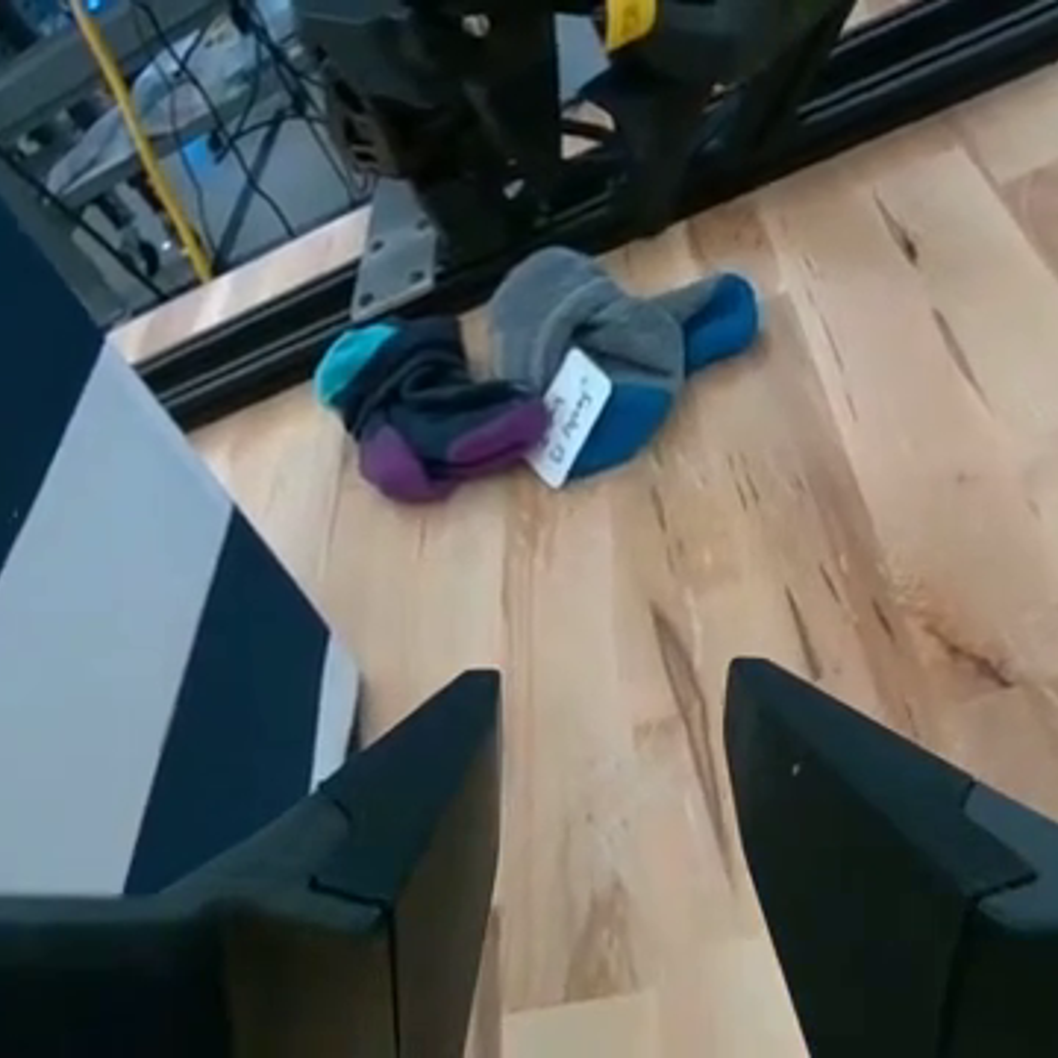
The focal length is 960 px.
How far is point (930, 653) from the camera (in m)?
0.27
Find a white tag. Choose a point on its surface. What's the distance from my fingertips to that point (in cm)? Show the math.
Where the fingertips would meet: at (631, 705), depth: about 11.0 cm
White tag: at (583, 386), depth: about 37.9 cm
Forward = object depth - fingertip depth = 37.9 - 11.0 = 26.9 cm
Right of the fingertips: about 0.6 cm
Down from the fingertips: about -8.0 cm
Straight-line distance = sqrt(forward^2 + right^2 + down^2) = sqrt(26.9^2 + 0.6^2 + (-8.0)^2) = 28.1 cm
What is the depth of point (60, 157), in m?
2.27
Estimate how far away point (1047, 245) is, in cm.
35.1
